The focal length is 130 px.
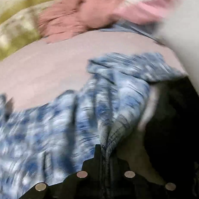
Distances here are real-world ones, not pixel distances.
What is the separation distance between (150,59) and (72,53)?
29.1 cm

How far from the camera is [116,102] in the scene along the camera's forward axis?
181 mm

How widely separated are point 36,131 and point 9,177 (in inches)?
3.47

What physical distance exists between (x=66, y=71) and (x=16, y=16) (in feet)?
3.077

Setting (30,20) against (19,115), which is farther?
(30,20)

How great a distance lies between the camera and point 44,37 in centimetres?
95.1

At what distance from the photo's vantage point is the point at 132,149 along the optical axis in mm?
141

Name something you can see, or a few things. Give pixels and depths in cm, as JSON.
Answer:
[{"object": "plaid shirt", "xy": [38, 133], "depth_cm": 19.1}, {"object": "sheet", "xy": [27, 73], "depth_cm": 45.3}]

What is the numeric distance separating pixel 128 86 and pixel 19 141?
0.207 m

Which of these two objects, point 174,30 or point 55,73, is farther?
point 55,73

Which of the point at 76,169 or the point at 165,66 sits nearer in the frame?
the point at 76,169

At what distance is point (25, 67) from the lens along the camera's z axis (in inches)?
20.44

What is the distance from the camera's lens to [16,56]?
785 millimetres

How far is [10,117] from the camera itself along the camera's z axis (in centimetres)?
26.5

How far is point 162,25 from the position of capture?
310 millimetres

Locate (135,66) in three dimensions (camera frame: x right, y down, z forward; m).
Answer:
(0.071, -0.065, 0.248)

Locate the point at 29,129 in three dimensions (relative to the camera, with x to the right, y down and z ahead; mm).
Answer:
(-125, 51, 210)

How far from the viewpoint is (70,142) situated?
0.155 m
